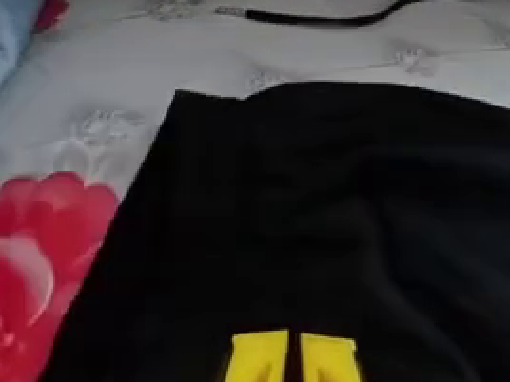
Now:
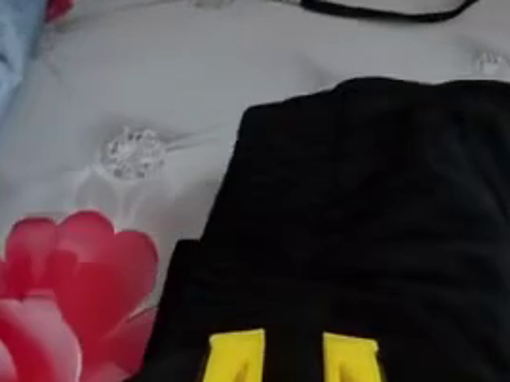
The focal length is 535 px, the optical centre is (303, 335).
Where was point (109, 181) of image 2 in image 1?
[82, 149]
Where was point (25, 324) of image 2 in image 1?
[8, 255]
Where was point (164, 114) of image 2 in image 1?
[129, 100]
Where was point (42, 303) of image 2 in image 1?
[23, 239]
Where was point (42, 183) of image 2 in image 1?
[28, 151]
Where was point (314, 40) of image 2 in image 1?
[257, 44]
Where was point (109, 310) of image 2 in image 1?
[77, 244]
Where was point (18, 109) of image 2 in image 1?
[11, 91]
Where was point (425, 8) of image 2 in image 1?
[352, 13]
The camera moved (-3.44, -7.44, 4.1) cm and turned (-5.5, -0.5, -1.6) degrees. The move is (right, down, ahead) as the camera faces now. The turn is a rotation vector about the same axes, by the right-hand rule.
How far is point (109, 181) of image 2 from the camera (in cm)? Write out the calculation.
Same point in image 1: (82, 149)
Lens distortion: too large to triangulate
Estimated depth ≈ 27.2 cm
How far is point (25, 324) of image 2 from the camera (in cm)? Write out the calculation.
Same point in image 1: (8, 255)
Lens distortion: too large to triangulate
Estimated depth ≈ 24.6 cm
